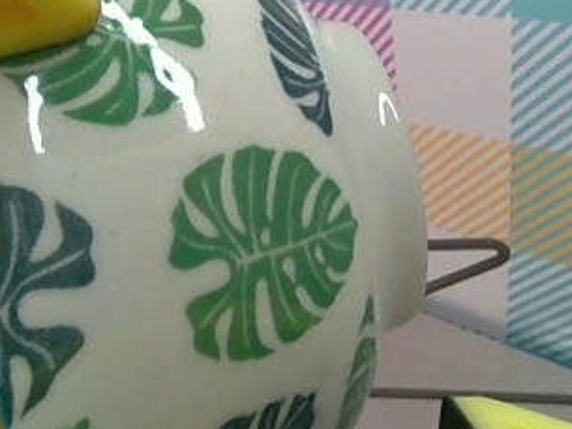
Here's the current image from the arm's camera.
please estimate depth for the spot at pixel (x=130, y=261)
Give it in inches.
About 2.6 inches from the camera.

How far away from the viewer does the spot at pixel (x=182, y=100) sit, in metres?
The camera is 0.073 metres from the spot at pixel (x=182, y=100).

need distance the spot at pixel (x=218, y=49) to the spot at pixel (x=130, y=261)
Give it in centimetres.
2.6 centimetres or so.

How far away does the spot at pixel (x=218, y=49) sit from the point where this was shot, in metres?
About 0.079 metres from the camera.

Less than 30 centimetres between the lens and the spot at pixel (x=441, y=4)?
No.

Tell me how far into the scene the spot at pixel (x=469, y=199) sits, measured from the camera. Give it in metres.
Around 0.549 metres.

